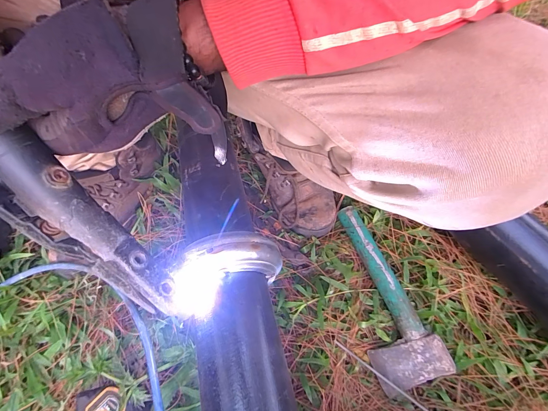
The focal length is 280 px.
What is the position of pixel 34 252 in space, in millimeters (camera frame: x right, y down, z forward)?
(-402, 79, 465)

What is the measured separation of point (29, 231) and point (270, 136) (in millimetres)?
280

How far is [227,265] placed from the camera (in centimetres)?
28.3

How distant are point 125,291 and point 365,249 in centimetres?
33.7

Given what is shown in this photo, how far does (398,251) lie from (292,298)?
0.188m

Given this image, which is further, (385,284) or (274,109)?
(385,284)

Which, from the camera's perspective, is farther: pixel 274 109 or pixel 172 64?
pixel 274 109

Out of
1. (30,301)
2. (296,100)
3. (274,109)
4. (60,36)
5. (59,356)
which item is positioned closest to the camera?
(60,36)

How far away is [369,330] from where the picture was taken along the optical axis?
1.311 feet

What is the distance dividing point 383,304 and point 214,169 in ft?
1.036

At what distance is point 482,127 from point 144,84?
0.187m

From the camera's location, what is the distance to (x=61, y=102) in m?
0.162

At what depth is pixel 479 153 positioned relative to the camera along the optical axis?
0.146 meters

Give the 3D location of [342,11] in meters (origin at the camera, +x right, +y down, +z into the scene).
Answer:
(0.037, -0.106, 0.153)

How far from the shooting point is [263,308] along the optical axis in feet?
0.962

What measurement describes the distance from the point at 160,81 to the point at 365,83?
0.423ft

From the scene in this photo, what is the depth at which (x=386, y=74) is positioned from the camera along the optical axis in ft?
0.572

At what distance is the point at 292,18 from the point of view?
0.157 m

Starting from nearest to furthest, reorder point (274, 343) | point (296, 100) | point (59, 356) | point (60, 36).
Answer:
point (60, 36)
point (296, 100)
point (274, 343)
point (59, 356)

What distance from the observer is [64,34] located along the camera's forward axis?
149 millimetres

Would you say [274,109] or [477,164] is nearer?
[477,164]

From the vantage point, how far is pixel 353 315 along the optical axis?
0.402 metres

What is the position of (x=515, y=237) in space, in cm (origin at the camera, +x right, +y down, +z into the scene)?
(31.8, 4.2, 37.1)
